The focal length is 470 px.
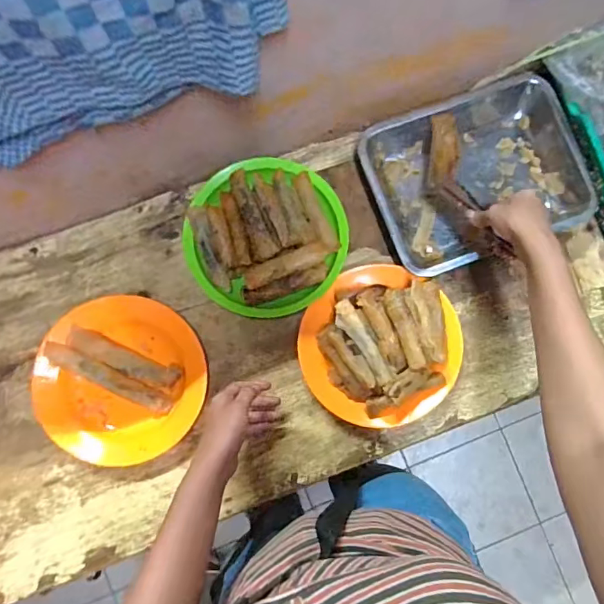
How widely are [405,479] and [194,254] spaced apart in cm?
41.4

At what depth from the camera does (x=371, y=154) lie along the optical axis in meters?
0.660

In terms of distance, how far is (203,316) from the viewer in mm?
669

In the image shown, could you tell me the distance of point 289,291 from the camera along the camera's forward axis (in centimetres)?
63.6

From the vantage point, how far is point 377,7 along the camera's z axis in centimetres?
49.2

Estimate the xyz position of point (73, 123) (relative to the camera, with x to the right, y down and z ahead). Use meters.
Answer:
(-0.211, -0.164, 0.510)

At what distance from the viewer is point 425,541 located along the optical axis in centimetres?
41.3

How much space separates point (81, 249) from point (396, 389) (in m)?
0.468

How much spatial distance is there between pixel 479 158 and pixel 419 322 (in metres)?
0.270

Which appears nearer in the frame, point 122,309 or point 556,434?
point 556,434

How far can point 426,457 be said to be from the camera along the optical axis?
128.8 cm

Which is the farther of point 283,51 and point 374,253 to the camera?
point 374,253

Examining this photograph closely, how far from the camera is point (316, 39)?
0.509 metres

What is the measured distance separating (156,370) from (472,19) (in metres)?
0.561

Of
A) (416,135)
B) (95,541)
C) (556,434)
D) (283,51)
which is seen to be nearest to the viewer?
(556,434)

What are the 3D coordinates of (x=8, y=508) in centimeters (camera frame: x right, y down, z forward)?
(-37.0, 26.8, 64.1)

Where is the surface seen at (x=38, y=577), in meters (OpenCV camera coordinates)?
(-0.330, 0.353, 0.620)

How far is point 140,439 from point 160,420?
0.111 feet

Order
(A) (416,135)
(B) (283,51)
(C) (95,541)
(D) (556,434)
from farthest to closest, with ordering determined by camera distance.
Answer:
1. (A) (416,135)
2. (C) (95,541)
3. (B) (283,51)
4. (D) (556,434)

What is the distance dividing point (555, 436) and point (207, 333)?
0.454 metres

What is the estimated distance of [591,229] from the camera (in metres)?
0.646

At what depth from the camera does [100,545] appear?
2.028 feet

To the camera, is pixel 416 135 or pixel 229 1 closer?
pixel 229 1
